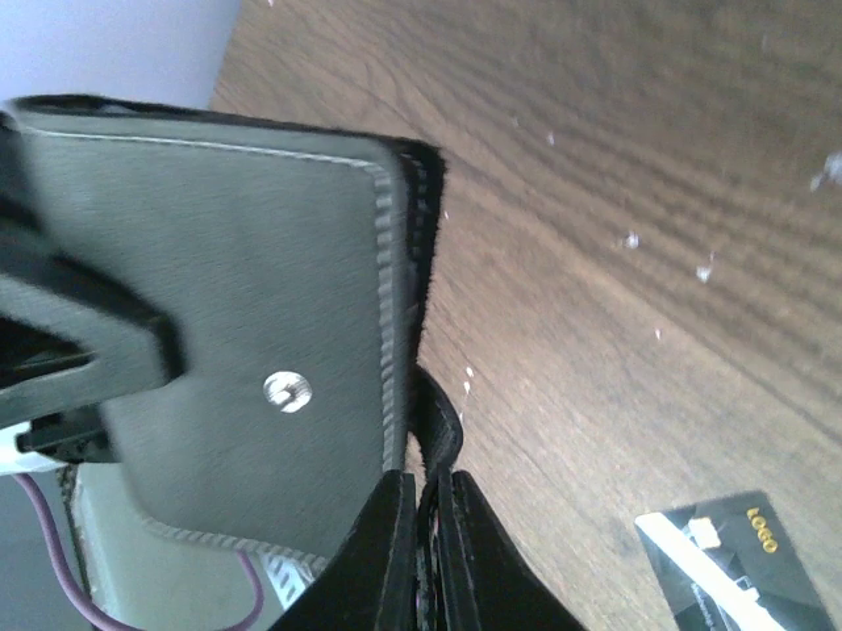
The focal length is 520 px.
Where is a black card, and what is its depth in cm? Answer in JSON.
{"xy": [737, 558], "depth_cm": 19.7}
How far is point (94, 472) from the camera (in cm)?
72.6
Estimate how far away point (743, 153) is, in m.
0.199
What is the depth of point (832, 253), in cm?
18.0
